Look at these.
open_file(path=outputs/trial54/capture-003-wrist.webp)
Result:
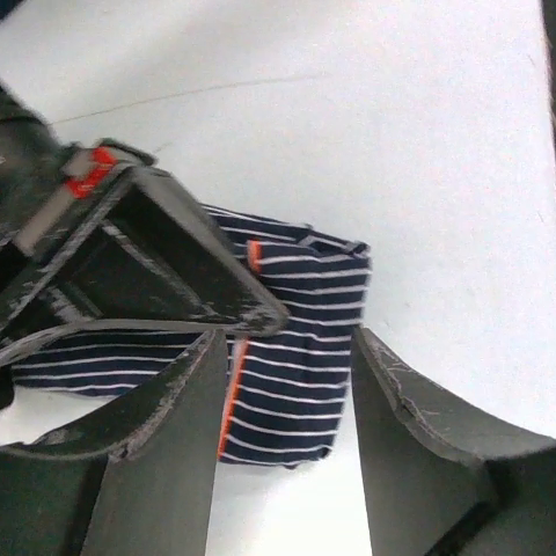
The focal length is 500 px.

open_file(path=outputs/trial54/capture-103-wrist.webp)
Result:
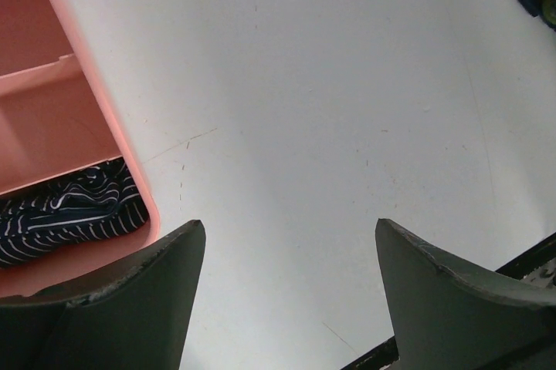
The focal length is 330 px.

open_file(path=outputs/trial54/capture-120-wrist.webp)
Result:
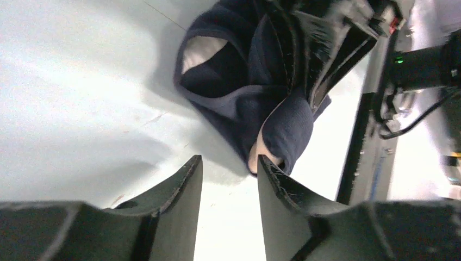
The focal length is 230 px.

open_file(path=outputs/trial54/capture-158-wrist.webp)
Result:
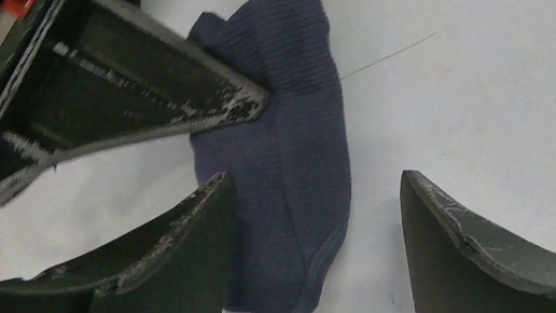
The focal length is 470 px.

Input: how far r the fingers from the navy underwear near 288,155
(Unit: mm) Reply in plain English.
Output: Around 29 millimetres, I'd say.
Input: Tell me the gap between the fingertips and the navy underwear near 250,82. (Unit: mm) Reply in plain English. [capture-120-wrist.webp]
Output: The fingertips are 73 millimetres from the navy underwear near 250,82.
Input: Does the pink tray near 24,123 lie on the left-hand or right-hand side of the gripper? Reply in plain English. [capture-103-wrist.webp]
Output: Left, judging by the image.
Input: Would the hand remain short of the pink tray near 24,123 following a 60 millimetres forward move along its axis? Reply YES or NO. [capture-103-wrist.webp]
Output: YES
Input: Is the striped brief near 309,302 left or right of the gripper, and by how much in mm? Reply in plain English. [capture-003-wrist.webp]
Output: Around 9 millimetres to the right.
